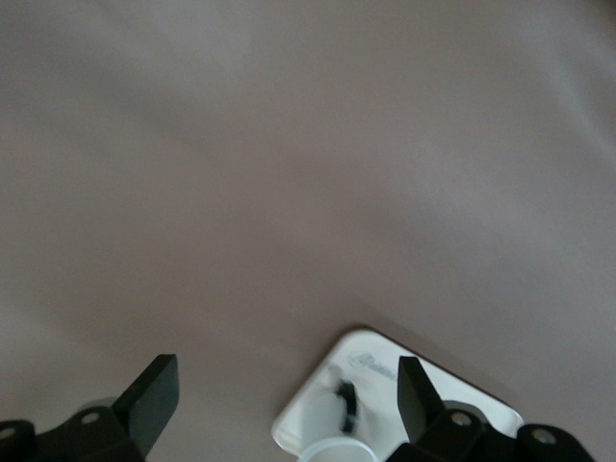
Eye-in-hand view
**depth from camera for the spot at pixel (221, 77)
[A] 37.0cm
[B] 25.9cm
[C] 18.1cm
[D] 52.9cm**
A

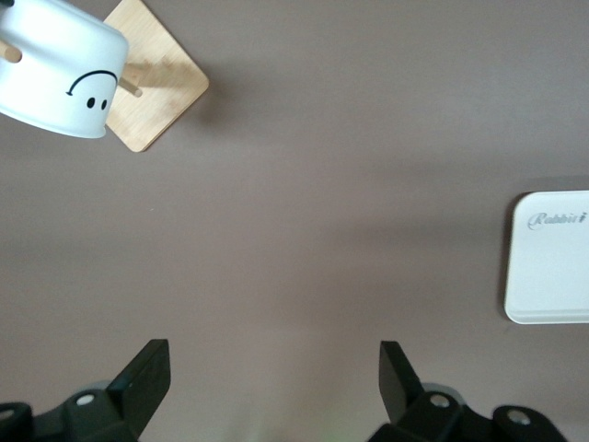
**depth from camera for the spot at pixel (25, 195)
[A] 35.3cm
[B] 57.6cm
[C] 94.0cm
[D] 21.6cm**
B

